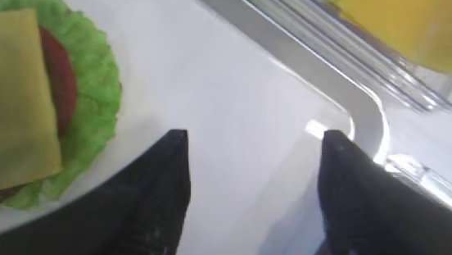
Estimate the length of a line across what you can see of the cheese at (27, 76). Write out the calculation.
Actual span ≈ 8.3 cm
Edge pixels: (27, 9), (27, 182)
Span in pixels = 182 - 9 = 173 px
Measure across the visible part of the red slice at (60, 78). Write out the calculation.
Actual span ≈ 1.2 cm
Edge pixels: (50, 81), (75, 76)
Span in pixels = √((75 - 50)² + (81 - 76)²) = 25 px
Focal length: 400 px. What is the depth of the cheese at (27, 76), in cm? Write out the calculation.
Distance = focal length × actual span / span in pixels = 400 × 8.3 / 173 = 19.2 cm
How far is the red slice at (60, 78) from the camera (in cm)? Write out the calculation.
Distance = focal length × actual span / span in pixels = 400 × 1.2 / 25 = 19.2 cm
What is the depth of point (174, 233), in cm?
10.2
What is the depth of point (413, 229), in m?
0.065
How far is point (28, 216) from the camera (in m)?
0.223
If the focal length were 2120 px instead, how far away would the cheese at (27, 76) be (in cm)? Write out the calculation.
Distance = focal length × actual span / span in pixels = 2120 × 8.3 / 173 = 101.7 cm
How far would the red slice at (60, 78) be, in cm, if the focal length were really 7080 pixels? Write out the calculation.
Distance = focal length × actual span / span in pixels = 7080 × 1.2 / 25 = 339.8 cm
